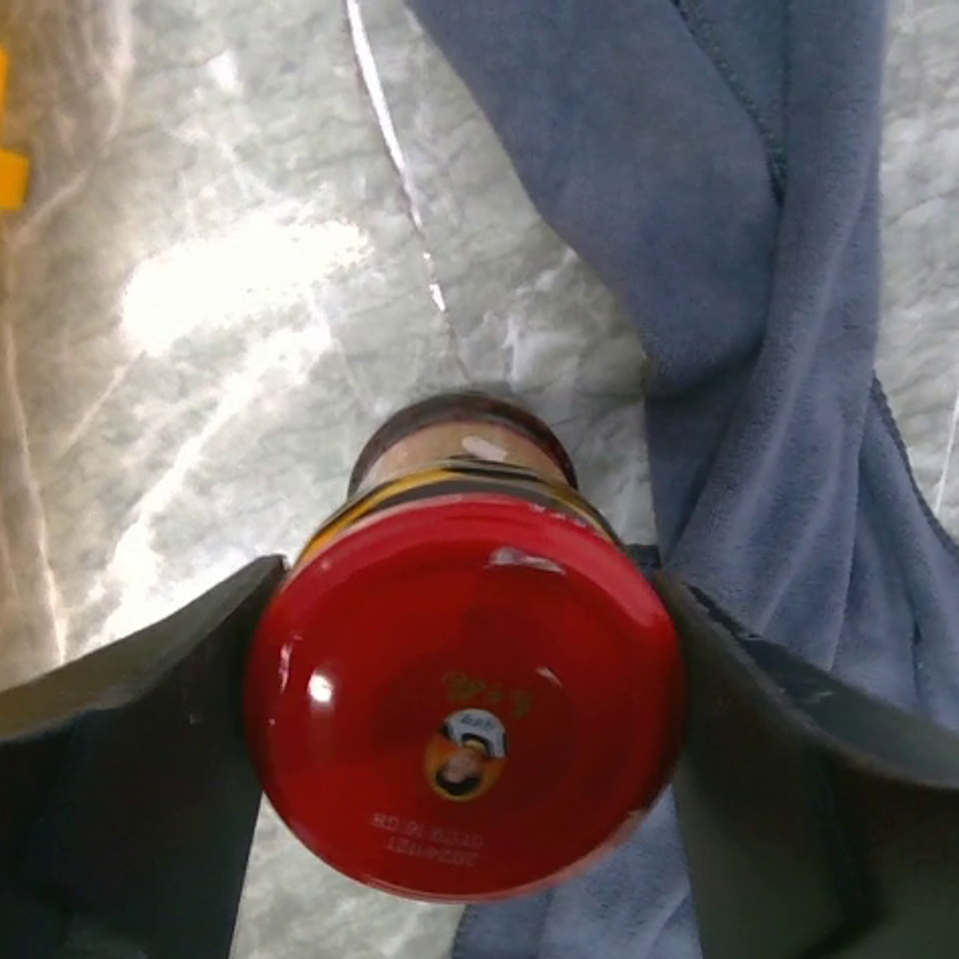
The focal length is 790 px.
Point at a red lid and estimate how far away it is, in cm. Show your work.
Position in the image: (465, 687)
Edge pixels: (247, 697), (683, 697)
Span in the image = 683 - 247 = 436 px
True span ≈ 6.1 cm
Depth = focal length × true span / span in the image = 790 × 6.1 / 436 = 11.1 cm
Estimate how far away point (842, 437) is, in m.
0.234
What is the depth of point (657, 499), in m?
0.244
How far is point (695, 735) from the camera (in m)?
0.108
